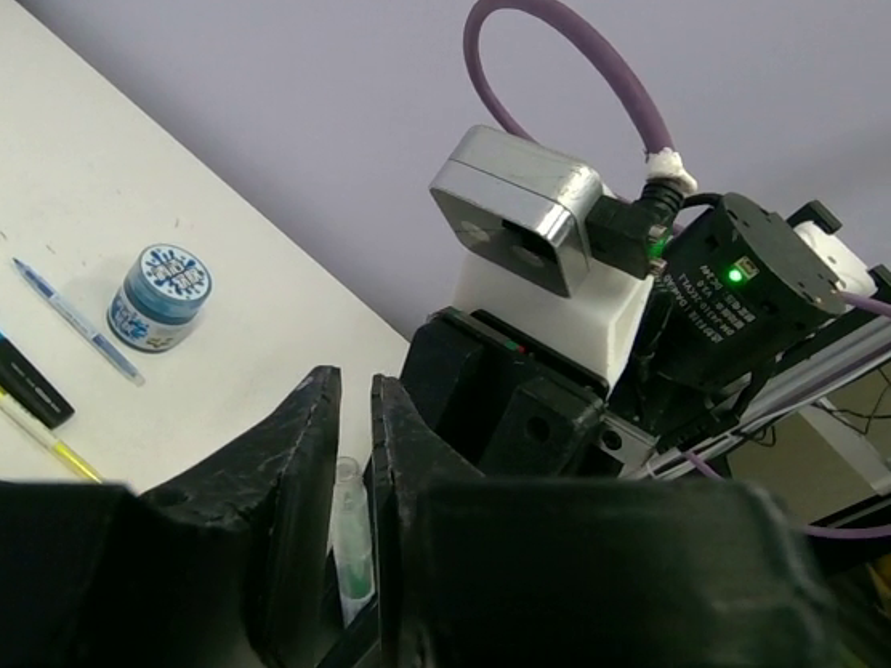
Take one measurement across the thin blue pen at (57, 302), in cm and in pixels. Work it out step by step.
Actual size ~ 14.7 cm
Opposite edges: (12, 259), (142, 383)
Size in the image = sqrt((142 - 12)**2 + (383 - 259)**2) = 180 px
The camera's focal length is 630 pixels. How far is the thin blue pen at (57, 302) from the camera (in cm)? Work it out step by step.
Distance from the camera = focal length * actual size / size in the image = 630 * 14.7 / 180 = 51.5 cm
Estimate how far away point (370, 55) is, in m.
0.686
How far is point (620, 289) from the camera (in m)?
0.177
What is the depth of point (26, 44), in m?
0.703
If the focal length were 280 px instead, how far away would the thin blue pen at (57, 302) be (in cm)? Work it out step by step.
Distance from the camera = focal length * actual size / size in the image = 280 * 14.7 / 180 = 22.9 cm
